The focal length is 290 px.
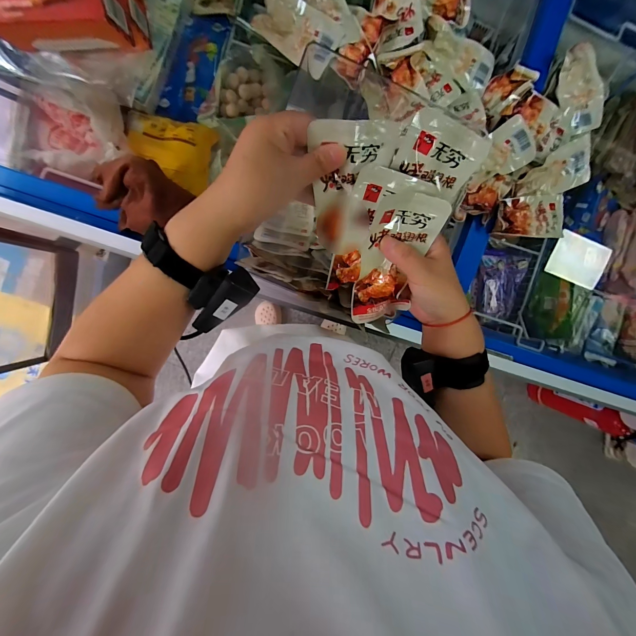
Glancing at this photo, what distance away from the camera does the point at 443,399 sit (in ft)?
1.110

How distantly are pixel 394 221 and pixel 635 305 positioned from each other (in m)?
0.826

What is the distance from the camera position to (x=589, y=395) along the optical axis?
63.0 centimetres

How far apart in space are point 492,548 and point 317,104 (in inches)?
23.28

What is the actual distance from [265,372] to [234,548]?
11.2 cm

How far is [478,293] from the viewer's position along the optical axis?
2.454ft

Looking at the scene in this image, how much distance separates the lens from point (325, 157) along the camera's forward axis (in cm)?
24.6

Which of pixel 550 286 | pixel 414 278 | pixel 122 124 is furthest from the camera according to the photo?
pixel 550 286

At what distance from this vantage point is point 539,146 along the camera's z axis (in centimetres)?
49.8

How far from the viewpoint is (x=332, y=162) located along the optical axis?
0.249m

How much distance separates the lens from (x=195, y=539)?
14.0 centimetres

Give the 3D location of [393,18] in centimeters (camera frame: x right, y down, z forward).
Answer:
(11.8, -46.7, 45.4)

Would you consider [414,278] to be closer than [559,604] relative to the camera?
No

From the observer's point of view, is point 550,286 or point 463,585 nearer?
point 463,585

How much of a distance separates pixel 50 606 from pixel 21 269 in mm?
1735

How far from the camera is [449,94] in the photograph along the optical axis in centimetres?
48.9

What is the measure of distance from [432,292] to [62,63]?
0.661 meters

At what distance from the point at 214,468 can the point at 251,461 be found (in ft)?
0.066

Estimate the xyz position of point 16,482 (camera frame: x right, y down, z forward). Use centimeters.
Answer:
(-16.0, 8.7, 15.5)

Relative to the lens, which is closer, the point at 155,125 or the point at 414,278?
the point at 414,278

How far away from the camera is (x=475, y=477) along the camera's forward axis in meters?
0.202

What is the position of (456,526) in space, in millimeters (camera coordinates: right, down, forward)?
(81, 121, 169)

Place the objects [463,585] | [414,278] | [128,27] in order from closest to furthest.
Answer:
[463,585] → [414,278] → [128,27]
